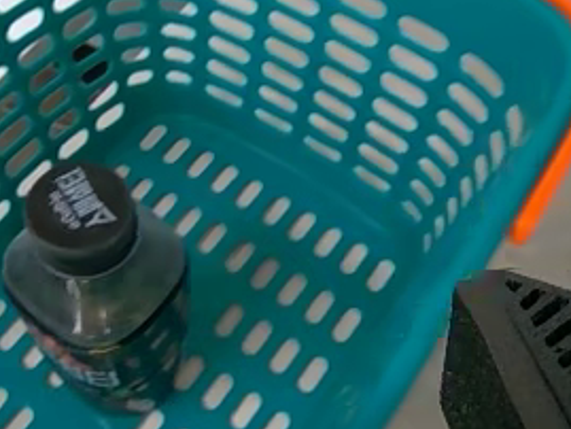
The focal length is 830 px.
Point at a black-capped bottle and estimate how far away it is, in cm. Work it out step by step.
Position in the image: (102, 296)
Endpoints: (42, 345), (167, 224)
Size in pixels = sqrt((167 - 42)^2 + (345 - 224)^2) = 174 px
Physical size ≈ 7.0 cm
Depth = focal length * physical size / size in pixels = 830 * 7.0 / 174 = 33.4 cm
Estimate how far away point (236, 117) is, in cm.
49.9
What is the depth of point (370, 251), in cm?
47.6
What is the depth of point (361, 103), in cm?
43.1
